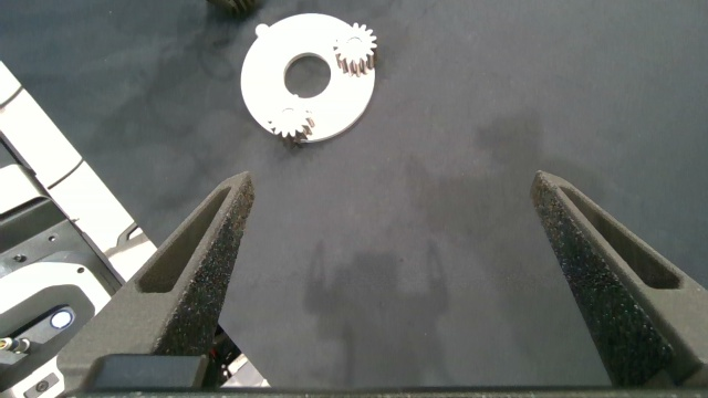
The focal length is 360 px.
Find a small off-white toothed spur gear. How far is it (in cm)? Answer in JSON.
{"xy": [355, 45], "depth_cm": 34.8}
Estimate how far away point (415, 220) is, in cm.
34.4
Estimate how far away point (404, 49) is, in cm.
36.9
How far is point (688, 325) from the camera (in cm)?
6.8
